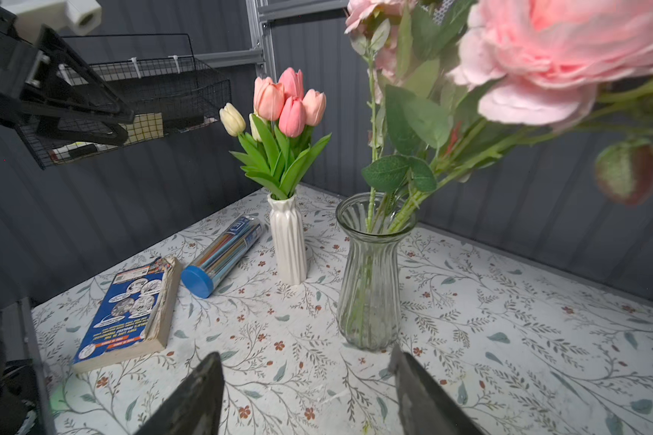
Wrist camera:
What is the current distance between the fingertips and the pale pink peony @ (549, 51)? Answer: roughly 142 millimetres
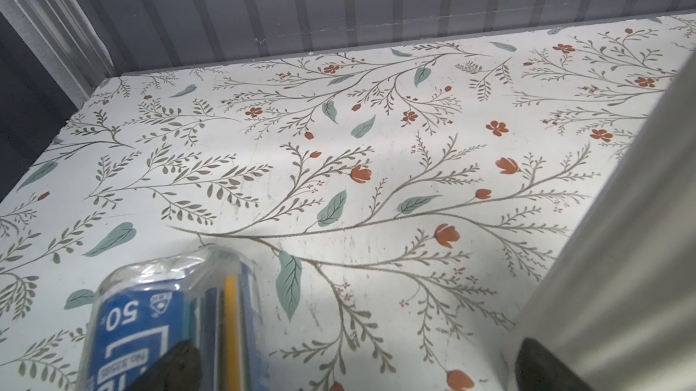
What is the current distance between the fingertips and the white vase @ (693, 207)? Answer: roughly 84 millimetres
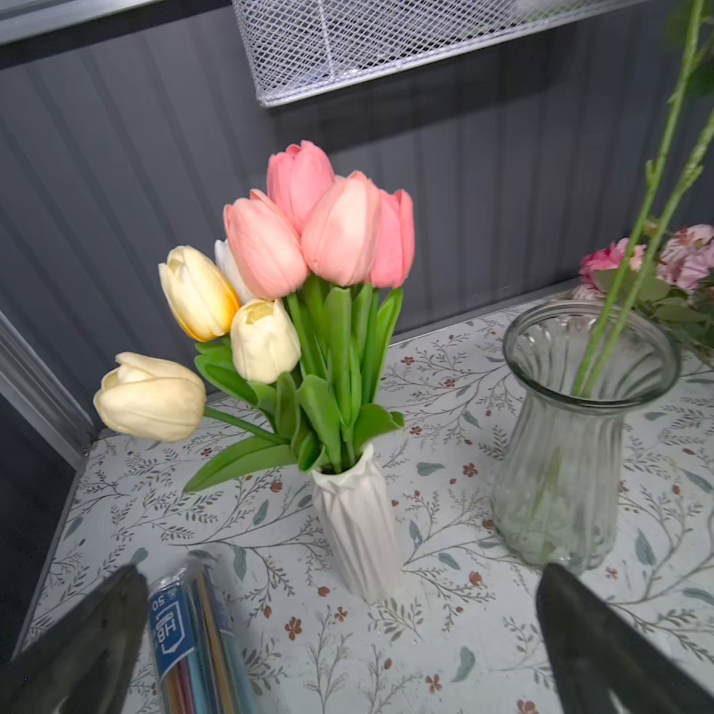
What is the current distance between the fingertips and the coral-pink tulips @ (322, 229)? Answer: roughly 125 millimetres
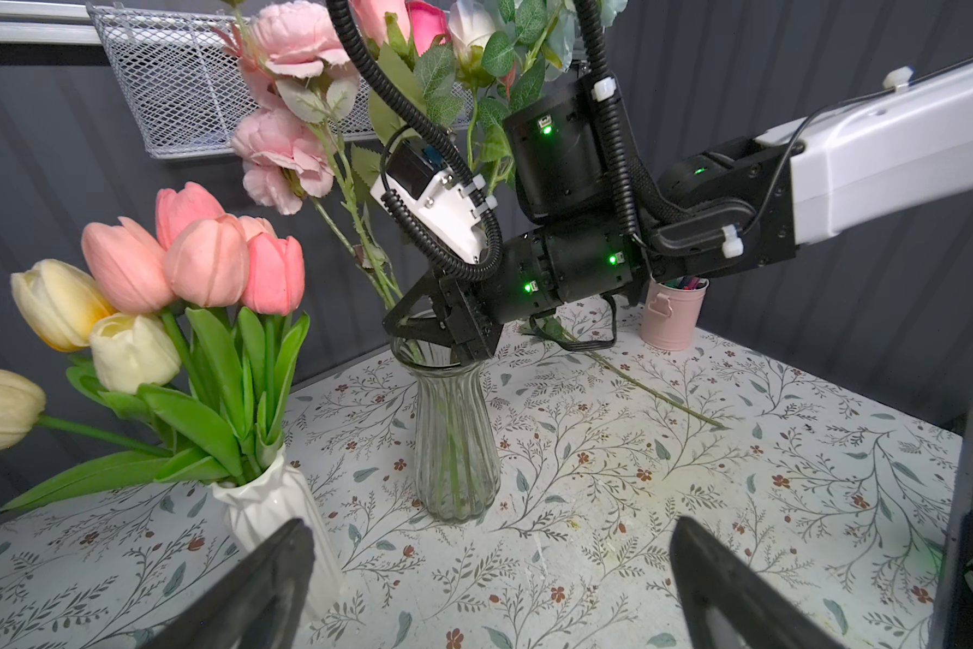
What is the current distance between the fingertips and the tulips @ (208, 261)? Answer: roughly 182 millimetres
